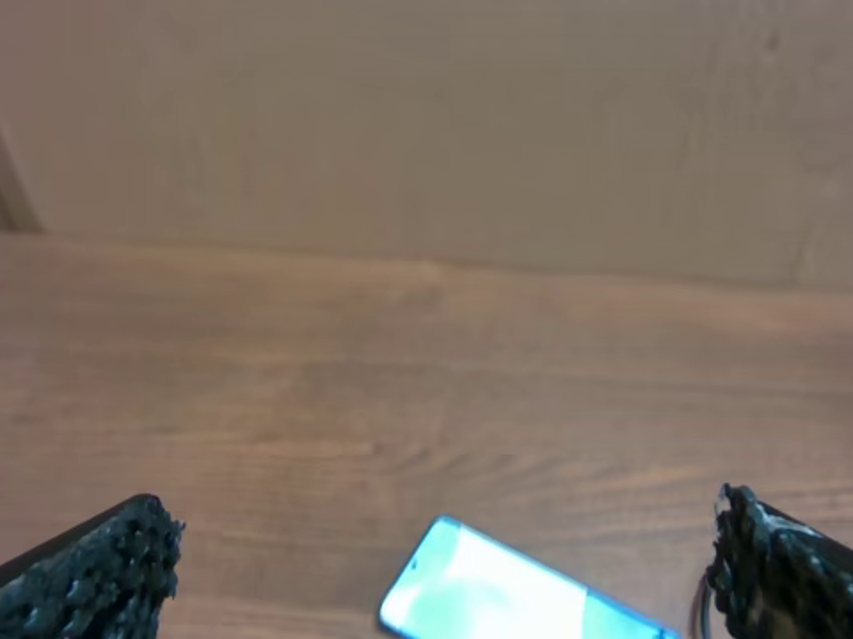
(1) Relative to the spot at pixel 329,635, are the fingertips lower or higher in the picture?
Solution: The fingertips are higher in the picture.
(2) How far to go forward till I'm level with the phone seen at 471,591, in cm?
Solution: About 15.8 centimeters.
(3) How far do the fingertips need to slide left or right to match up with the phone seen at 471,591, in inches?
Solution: Just about 0.5 inches right.
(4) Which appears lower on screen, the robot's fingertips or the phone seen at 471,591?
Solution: In the 2D image, the phone seen at 471,591 appears lower than the robot's fingertips.
